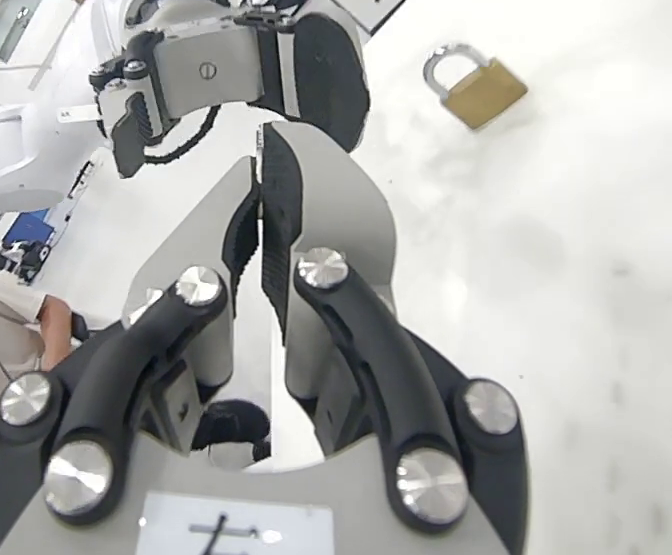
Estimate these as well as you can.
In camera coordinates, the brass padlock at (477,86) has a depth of 12.3 in.
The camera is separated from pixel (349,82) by 7.5 in.
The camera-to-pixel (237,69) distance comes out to 8.3 in.
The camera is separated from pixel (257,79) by 8.5 in.
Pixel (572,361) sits 9.1 in from the camera.
